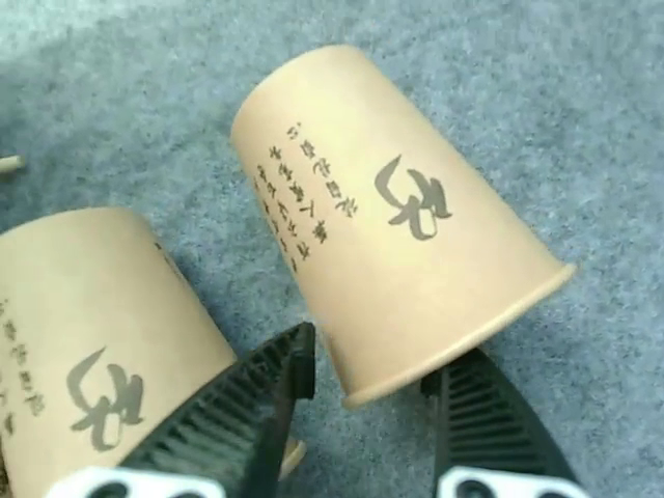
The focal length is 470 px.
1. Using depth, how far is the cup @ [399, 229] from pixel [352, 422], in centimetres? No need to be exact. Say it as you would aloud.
nine centimetres
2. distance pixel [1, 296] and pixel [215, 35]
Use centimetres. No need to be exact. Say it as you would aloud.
twelve centimetres
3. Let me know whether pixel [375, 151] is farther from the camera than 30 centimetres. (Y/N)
N
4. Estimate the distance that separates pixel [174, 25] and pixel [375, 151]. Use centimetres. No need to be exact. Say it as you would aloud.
twelve centimetres
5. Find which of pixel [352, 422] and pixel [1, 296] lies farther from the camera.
pixel [352, 422]
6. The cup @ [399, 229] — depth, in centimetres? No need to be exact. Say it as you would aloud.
eleven centimetres
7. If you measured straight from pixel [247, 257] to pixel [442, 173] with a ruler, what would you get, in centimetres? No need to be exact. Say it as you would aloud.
nine centimetres
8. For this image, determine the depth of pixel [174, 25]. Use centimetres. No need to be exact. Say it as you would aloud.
eighteen centimetres
